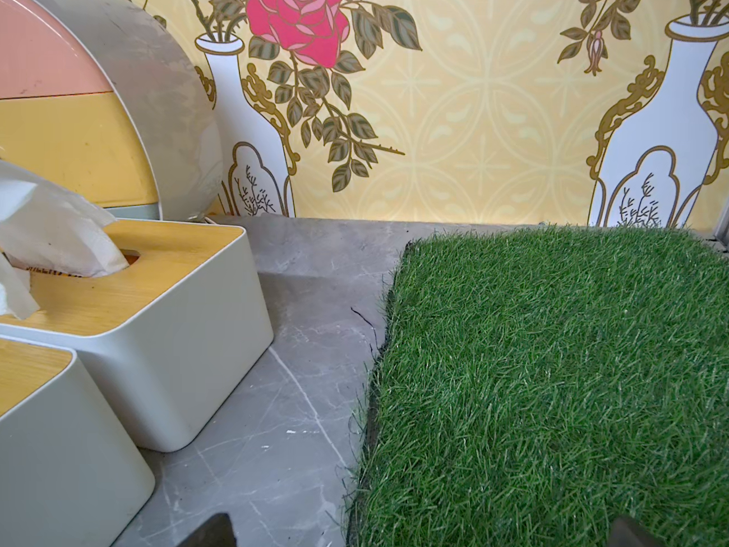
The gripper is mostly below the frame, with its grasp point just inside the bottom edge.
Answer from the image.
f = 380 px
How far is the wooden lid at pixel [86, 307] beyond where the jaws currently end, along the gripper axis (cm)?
12.8
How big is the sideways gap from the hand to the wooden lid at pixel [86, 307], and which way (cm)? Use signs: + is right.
-18.7
